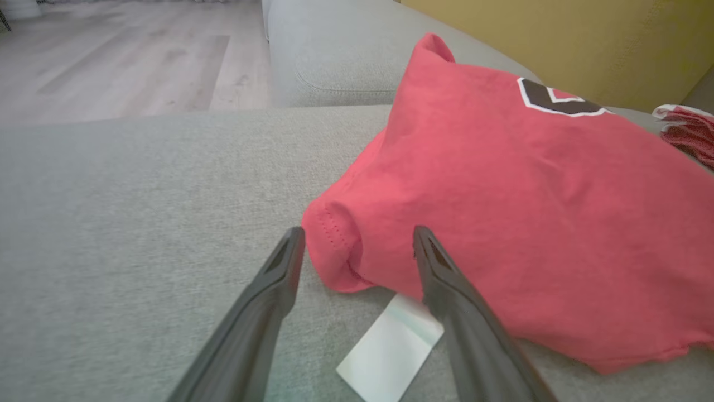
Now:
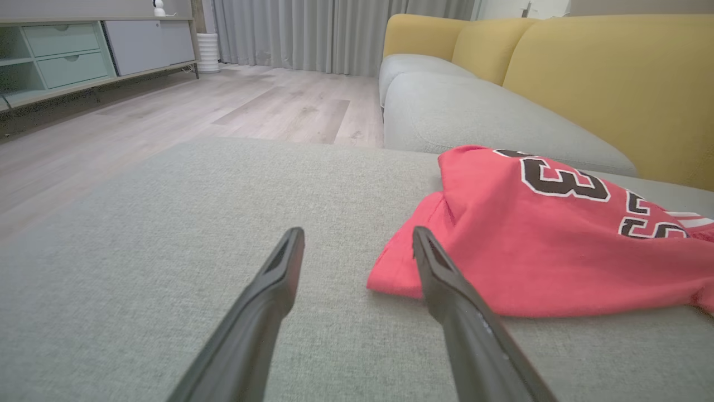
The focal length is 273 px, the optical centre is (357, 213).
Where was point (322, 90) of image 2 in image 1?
[191, 25]
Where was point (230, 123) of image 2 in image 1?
[62, 88]
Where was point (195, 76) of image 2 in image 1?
[5, 27]
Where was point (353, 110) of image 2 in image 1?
[235, 47]
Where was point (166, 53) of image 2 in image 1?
out of view
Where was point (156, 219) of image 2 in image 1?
out of view
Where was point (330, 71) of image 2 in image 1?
[201, 1]
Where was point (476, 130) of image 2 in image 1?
[372, 62]
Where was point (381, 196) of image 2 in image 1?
[185, 238]
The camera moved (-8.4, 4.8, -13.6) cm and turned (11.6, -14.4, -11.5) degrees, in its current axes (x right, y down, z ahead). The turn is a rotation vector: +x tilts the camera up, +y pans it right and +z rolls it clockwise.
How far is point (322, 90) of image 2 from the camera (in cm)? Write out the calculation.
Match in image 1: (191, 25)
Lens distortion: too large to triangulate
Depth ≈ 252.2 cm
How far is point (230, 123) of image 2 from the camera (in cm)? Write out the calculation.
Match in image 1: (62, 88)
Lens distortion: too large to triangulate
Depth ≈ 156.1 cm
